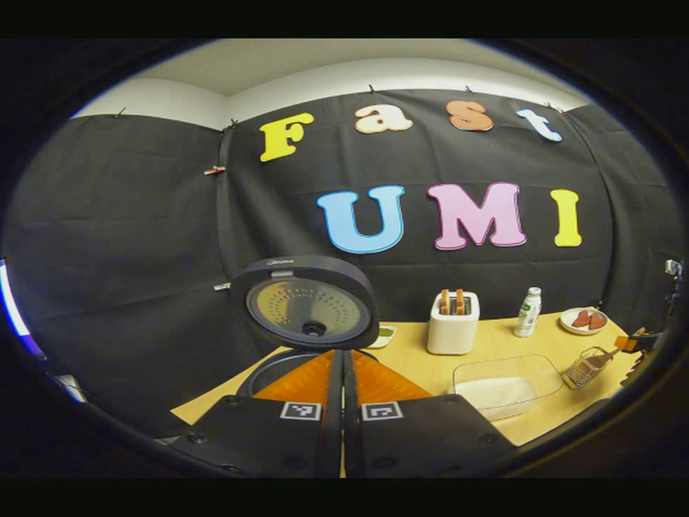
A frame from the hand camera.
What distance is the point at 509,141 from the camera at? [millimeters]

The depth of the point at 509,141 is 585 millimeters.

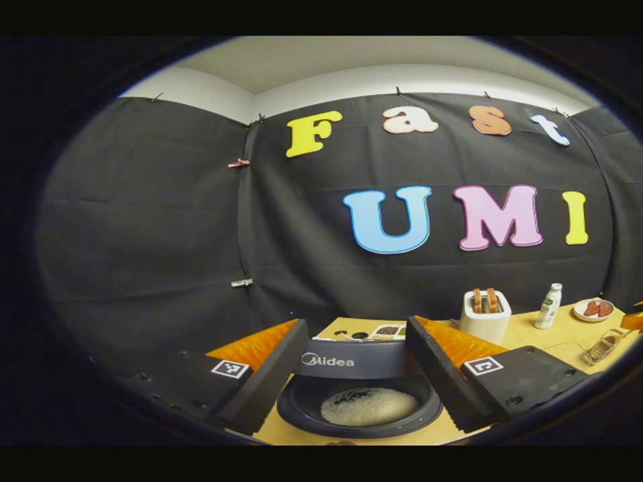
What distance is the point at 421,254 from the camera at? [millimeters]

The depth of the point at 421,254 is 746 millimeters.

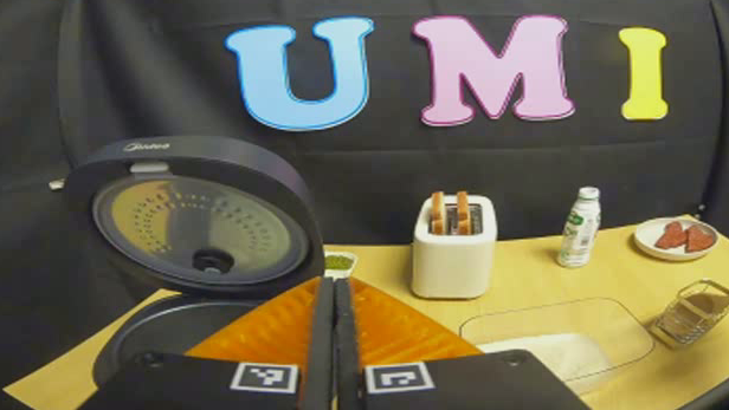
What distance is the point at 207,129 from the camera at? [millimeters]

The depth of the point at 207,129 is 849 millimeters.

